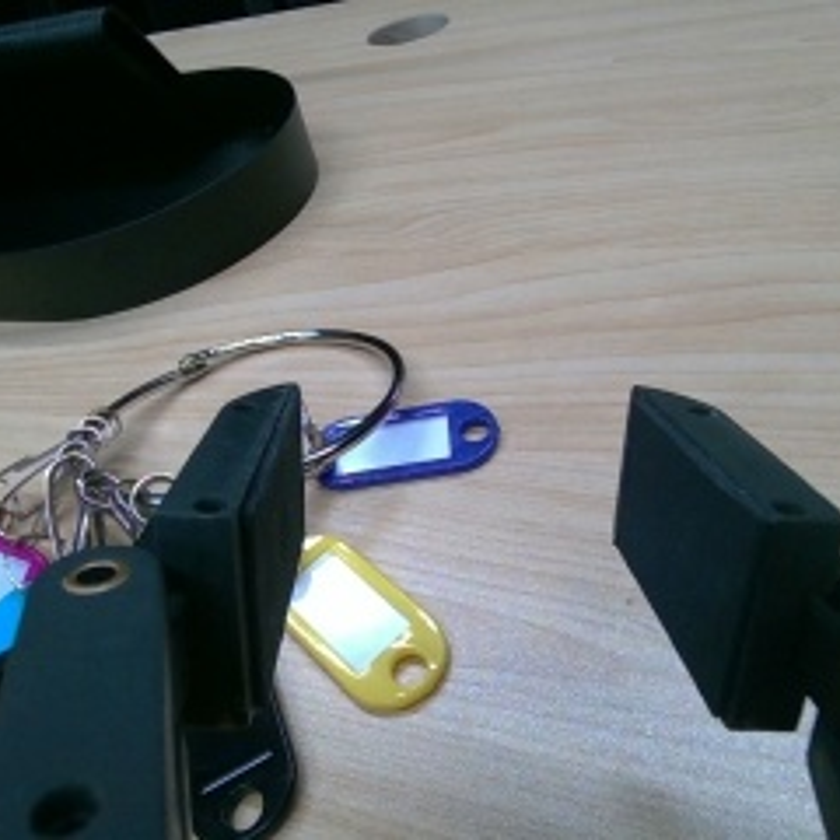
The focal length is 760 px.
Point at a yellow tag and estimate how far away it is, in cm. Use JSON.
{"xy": [369, 635], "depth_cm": 14.9}
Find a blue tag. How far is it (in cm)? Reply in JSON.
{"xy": [435, 439], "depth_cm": 18.3}
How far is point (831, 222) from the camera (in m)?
0.22
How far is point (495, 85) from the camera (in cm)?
34.9
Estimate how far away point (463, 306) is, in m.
0.23
